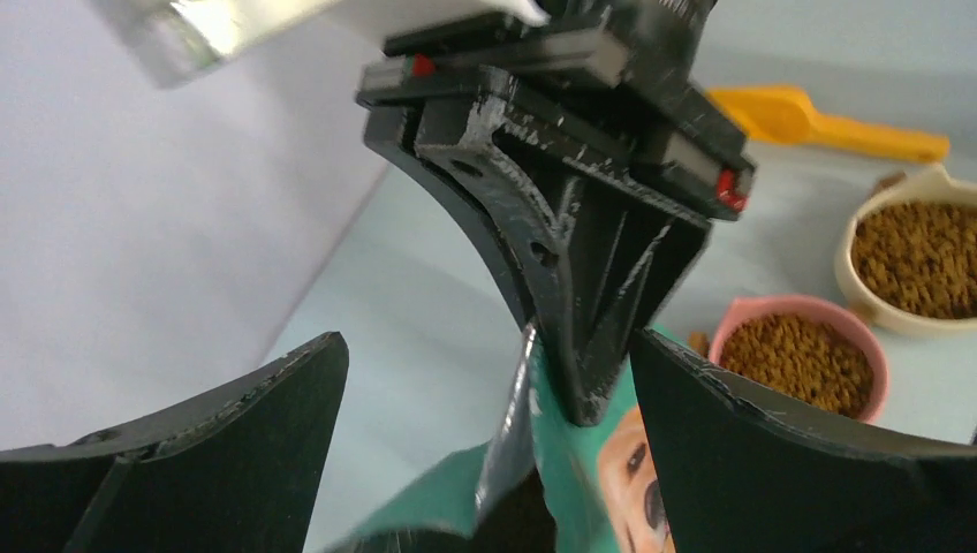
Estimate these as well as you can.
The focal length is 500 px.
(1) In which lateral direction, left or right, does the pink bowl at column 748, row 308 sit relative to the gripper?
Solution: right
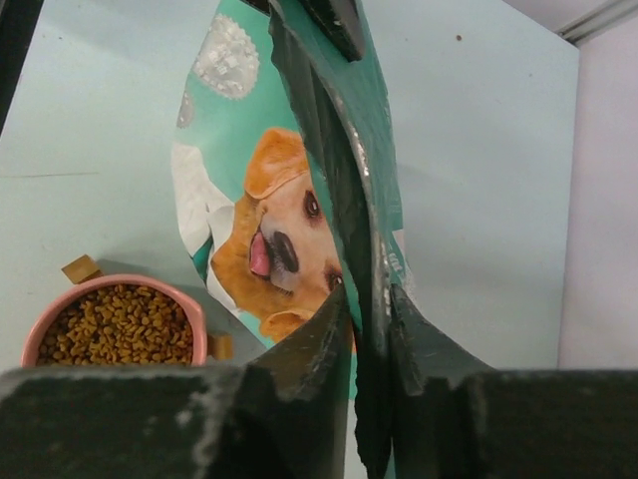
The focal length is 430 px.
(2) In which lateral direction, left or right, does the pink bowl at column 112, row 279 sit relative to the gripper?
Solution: left
